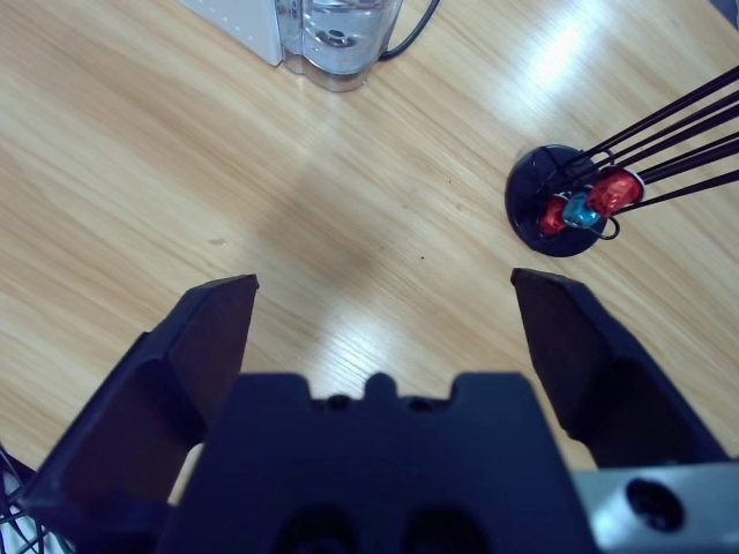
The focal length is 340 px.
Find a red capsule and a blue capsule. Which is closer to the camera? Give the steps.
Red capsule: at (619, 187), depth ≈ 24.2 cm
Blue capsule: at (579, 216), depth ≈ 27.4 cm
Compare the depths: 24.2 < 27.4
Closer to the camera: red capsule
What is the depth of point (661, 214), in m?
0.365
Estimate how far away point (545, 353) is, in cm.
9.7
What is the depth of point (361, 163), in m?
0.309
